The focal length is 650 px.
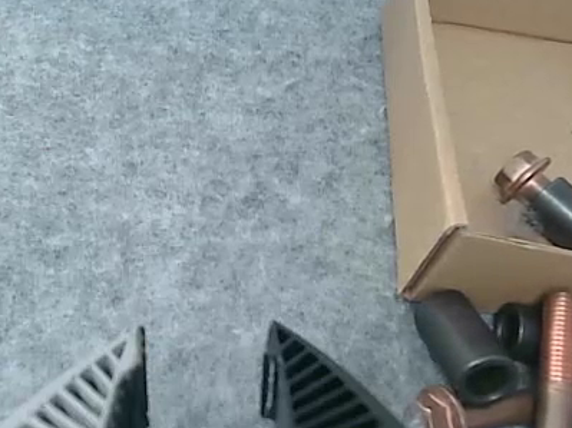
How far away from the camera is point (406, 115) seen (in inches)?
8.49

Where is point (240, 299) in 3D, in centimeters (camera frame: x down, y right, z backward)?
(2.4, -1.3, -18.2)

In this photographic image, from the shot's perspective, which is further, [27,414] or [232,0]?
[232,0]

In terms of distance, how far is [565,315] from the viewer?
0.18m

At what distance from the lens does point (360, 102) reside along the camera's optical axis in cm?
23.0

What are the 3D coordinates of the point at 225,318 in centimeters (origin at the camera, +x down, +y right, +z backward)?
(2.9, -1.7, -17.8)

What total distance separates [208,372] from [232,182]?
2.49 inches

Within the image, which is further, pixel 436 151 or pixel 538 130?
pixel 538 130

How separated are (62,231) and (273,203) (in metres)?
0.06

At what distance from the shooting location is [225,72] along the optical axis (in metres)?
0.23

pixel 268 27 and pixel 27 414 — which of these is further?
pixel 268 27

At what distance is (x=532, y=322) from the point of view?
189 mm

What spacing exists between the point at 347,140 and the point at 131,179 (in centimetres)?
7.2

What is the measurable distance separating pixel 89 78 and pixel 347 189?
95 mm

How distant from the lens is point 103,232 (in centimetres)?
18.7

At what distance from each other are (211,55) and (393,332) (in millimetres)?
117

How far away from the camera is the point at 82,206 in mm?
191

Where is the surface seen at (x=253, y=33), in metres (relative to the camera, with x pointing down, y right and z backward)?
(-0.065, -0.012, -0.240)

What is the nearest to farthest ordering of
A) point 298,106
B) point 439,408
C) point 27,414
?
point 27,414 → point 439,408 → point 298,106

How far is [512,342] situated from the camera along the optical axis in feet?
0.61

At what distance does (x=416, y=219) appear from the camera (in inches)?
7.55

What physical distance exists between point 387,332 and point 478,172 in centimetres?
8.4

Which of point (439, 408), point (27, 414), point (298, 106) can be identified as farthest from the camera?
point (298, 106)
